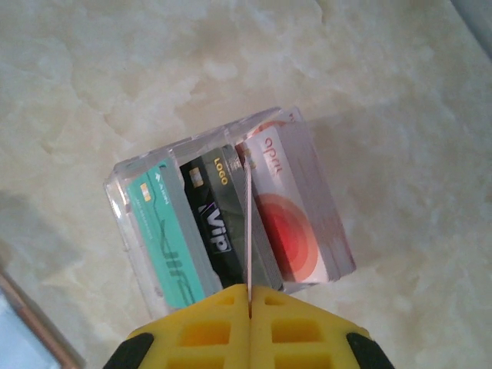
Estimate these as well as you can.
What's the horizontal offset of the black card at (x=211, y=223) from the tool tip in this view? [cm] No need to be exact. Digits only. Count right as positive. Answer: -2
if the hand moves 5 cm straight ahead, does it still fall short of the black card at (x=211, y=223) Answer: Yes
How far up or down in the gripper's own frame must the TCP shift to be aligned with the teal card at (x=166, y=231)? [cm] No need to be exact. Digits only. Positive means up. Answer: -3
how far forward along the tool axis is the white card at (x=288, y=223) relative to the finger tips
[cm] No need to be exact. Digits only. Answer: 7
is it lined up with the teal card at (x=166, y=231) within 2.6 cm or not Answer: No
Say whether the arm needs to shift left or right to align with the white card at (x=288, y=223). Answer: right
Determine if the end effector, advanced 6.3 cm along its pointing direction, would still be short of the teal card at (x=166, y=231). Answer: Yes
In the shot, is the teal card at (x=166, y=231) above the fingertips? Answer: Yes
